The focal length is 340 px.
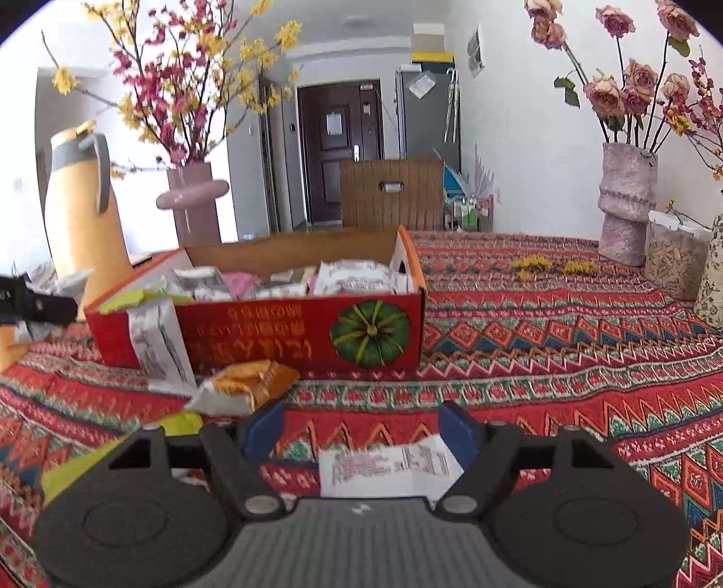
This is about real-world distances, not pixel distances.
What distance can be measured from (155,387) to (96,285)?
289 millimetres

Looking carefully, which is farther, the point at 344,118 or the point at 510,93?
the point at 344,118

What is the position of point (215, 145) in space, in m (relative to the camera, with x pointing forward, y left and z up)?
(0.557, 0.295, 0.361)

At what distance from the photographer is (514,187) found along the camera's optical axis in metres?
1.464

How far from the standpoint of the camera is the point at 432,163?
1.102 metres

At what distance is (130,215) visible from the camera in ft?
8.379

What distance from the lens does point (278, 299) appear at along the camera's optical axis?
23.3 centimetres

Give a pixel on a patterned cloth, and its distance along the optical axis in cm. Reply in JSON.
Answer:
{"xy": [565, 362], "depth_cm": 25.5}

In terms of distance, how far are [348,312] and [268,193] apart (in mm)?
3620

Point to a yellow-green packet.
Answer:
(176, 428)

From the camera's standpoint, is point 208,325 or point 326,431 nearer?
point 326,431

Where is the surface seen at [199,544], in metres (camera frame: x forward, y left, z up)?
(0.041, 0.026, -0.035)

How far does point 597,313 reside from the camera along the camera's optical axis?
0.334 meters

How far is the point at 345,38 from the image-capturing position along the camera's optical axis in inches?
123.67

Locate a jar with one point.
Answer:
[673,263]

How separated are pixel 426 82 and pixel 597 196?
242.6 centimetres

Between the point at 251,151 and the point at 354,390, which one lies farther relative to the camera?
the point at 251,151

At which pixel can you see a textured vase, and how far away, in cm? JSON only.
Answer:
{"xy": [626, 204], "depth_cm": 45.1}

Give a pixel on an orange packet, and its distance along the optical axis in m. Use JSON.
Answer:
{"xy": [249, 385], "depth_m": 0.212}

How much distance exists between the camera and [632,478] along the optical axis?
50mm

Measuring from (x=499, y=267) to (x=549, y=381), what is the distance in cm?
28.3

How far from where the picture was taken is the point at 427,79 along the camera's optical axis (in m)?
2.388

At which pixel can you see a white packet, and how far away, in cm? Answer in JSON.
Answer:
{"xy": [389, 466], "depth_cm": 16.2}
